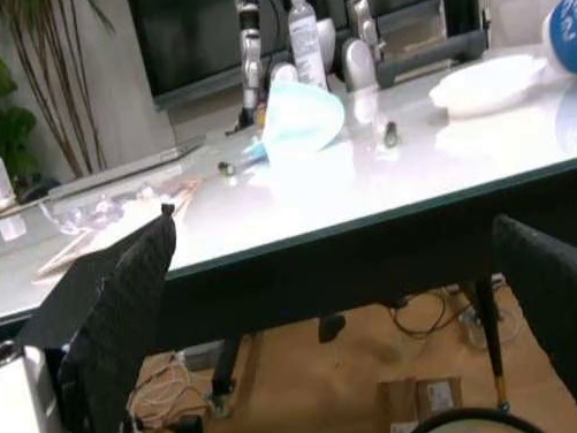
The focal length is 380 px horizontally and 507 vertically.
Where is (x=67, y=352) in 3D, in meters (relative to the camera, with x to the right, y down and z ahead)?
(-0.041, 0.019, 0.069)

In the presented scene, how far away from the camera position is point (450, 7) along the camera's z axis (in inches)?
30.86

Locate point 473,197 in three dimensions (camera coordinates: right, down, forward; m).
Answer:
(0.094, -0.007, 0.188)

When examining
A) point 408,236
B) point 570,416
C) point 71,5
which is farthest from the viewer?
point 71,5

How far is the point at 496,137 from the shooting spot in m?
0.244

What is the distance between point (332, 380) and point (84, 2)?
2.391 m

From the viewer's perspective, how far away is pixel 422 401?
898 millimetres

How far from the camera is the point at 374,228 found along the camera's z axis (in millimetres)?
195

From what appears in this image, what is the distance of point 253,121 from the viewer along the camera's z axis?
105.9cm

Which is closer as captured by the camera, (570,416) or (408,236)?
(408,236)

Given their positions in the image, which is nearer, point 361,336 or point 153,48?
point 361,336

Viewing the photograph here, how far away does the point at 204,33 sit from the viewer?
2392 mm

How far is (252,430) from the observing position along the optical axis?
1.300 m

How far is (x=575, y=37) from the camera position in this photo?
0.933 feet

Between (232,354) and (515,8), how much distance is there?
169.7 centimetres

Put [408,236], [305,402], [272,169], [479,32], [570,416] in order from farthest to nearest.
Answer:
[305,402] → [570,416] → [479,32] → [272,169] → [408,236]

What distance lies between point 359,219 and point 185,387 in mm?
1563

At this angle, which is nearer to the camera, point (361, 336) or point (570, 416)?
point (570, 416)

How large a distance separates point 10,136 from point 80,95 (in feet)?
1.566

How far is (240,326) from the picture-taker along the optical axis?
0.226 meters

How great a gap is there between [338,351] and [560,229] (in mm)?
1376

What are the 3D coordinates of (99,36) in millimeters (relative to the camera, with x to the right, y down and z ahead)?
(-1278, -912, 2524)
